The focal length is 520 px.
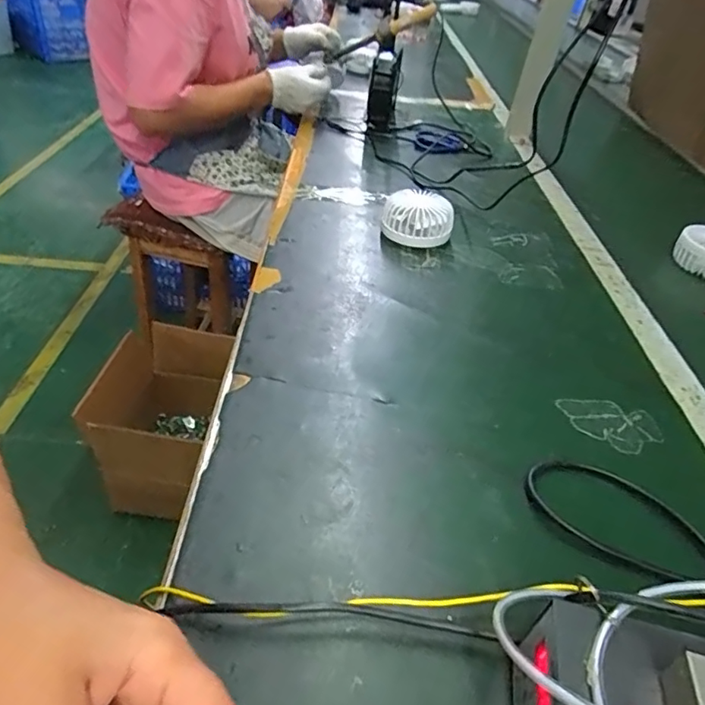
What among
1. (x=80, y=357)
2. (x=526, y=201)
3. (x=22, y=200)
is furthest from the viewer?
(x=22, y=200)

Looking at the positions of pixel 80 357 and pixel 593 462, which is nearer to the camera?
pixel 593 462

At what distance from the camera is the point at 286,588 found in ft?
1.040

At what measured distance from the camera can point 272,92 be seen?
90.1 cm

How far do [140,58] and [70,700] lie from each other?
0.830 meters

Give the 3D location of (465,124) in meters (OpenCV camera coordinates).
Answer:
(0.224, -0.451, 1.027)

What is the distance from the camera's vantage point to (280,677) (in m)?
0.281

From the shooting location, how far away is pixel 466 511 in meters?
0.373

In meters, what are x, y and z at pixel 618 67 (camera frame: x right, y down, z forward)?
(0.852, -0.910, 1.652)

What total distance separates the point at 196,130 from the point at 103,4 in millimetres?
208

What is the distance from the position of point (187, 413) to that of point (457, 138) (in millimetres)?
831

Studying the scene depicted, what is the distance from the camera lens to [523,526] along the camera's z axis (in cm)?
36.7

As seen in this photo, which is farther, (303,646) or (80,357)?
(80,357)

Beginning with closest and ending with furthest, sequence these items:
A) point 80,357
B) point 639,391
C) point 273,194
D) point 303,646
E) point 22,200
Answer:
point 303,646
point 639,391
point 273,194
point 80,357
point 22,200

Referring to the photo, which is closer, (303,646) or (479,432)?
(303,646)

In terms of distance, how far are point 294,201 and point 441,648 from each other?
0.553 metres

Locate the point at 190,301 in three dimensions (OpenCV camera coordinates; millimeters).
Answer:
(-466, -146, 1500)

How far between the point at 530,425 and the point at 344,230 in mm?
359

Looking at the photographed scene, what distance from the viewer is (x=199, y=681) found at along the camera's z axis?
0.631ft

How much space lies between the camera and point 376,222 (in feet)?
2.246

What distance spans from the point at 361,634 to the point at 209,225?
788 millimetres

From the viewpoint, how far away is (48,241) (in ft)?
5.887

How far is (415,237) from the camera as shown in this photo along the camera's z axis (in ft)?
2.061
